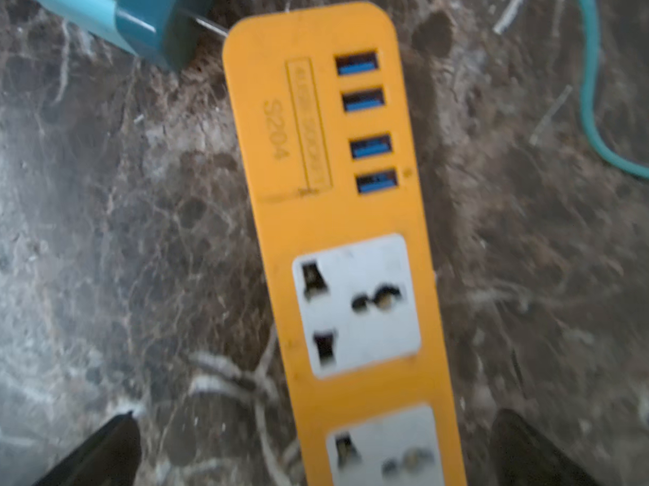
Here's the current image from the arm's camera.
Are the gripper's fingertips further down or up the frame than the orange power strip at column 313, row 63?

In the frame, the gripper's fingertips appear further down.

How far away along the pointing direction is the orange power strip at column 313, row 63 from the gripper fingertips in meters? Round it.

0.04 meters in the pointing direction.

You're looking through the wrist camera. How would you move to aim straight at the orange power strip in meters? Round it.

The move is 0.00 meters right and 0.08 meters up.

